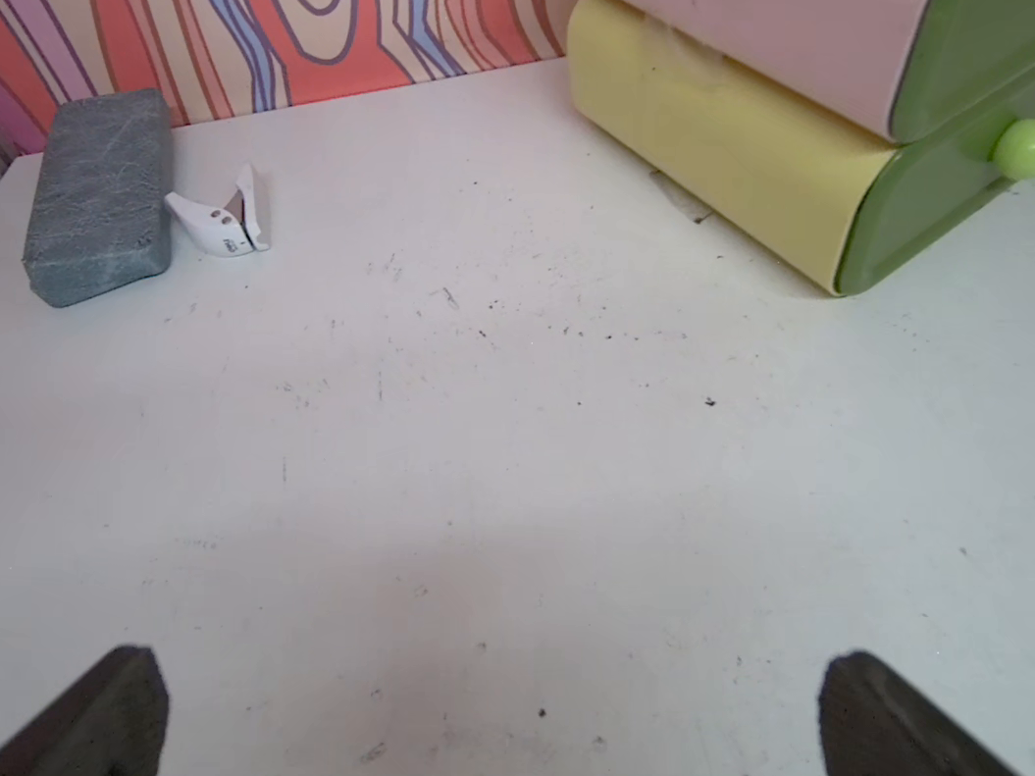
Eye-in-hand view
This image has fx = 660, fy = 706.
Prompt: What gripper opening do I need for the grey block, in cm? No need to be exact.
Response: roughly 7 centimetres

Prompt: Estimate the real-world distance between the white clip at (224, 231) and the bottom drawer at (846, 201). I need it in cm. No need to be exact.
Response: Looks like 30 centimetres.

Prompt: Distance of the bottom drawer from the lens, in cm? No need to be exact.
Response: That's 25 centimetres.

